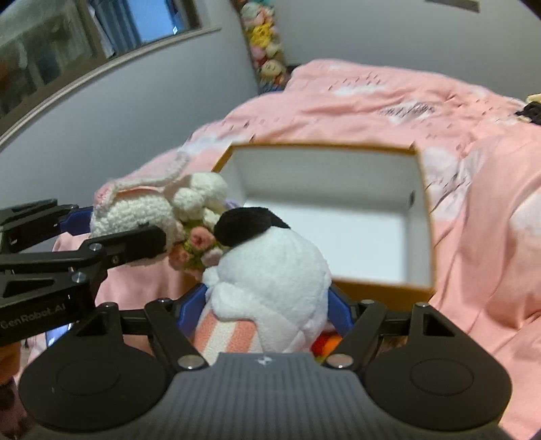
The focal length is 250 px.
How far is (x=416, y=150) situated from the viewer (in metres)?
0.291

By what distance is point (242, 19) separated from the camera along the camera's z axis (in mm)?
1494

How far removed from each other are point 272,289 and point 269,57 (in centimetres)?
211.4

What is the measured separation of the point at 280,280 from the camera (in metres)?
0.110

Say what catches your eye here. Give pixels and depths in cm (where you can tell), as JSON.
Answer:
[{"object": "orange crocheted toy", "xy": [330, 344]}, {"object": "black ear", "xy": [247, 225], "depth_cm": 12.6}, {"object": "box", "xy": [325, 217], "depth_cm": 40.3}, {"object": "bunny", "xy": [142, 210], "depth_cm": 13.1}]

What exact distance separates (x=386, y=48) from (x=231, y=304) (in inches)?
79.60

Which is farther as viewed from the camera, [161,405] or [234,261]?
[234,261]

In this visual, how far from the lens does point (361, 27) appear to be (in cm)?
130.4

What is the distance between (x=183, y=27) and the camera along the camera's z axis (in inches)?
53.76

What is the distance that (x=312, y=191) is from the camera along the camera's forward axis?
1.395ft

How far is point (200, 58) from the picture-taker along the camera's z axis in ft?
4.500

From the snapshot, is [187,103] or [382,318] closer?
[382,318]

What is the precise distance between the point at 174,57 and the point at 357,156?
4.752 feet

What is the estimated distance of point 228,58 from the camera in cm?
157.7

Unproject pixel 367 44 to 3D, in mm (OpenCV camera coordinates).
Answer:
(742, -1352, 1388)

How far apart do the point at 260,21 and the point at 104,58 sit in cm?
119.1

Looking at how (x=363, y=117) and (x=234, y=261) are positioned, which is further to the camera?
(x=363, y=117)

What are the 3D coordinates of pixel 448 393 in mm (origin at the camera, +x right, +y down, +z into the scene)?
(42, 38, 37)
